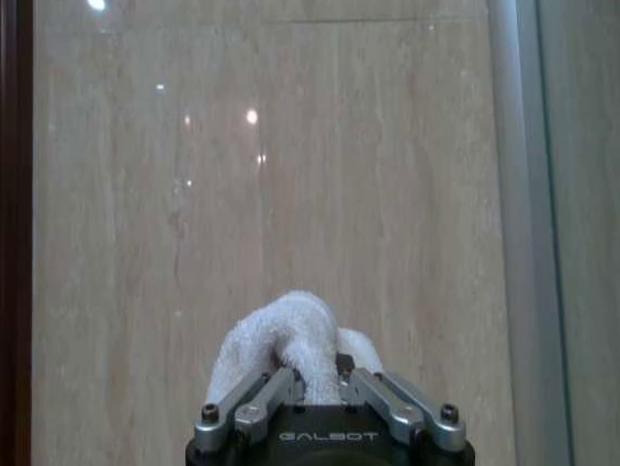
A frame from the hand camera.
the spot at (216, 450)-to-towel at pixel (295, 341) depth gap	5.2cm
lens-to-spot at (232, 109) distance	39.4cm
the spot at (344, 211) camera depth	38.6cm
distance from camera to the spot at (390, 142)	39.4cm
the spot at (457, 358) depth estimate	37.3cm
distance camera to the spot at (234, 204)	38.4cm
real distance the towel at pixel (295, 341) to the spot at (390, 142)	26.5cm
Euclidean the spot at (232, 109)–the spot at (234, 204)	8.0cm
